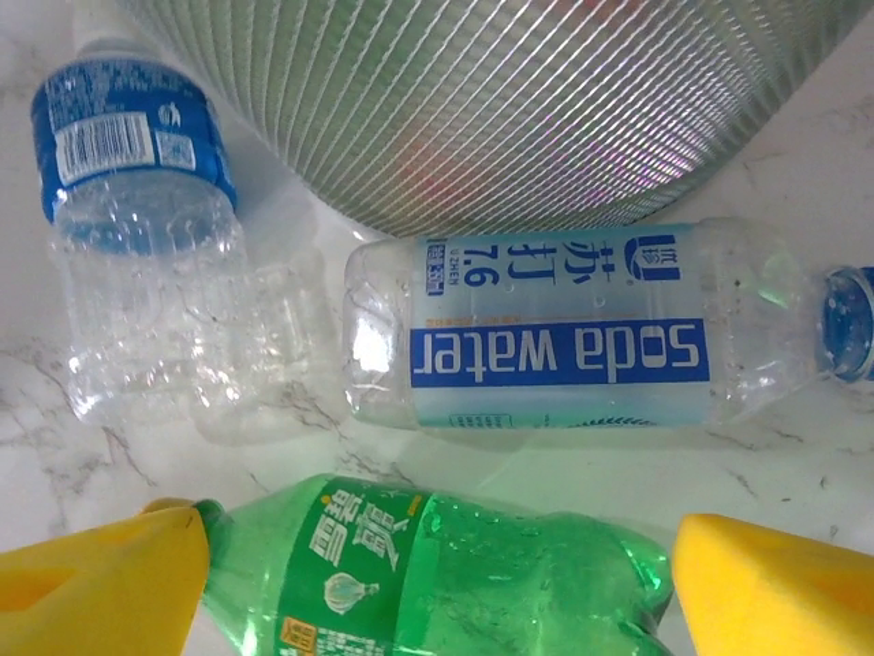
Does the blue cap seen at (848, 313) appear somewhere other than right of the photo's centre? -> no
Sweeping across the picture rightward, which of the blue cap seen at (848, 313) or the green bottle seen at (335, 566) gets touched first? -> the green bottle
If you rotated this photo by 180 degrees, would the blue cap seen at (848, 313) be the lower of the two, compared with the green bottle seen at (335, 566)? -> yes
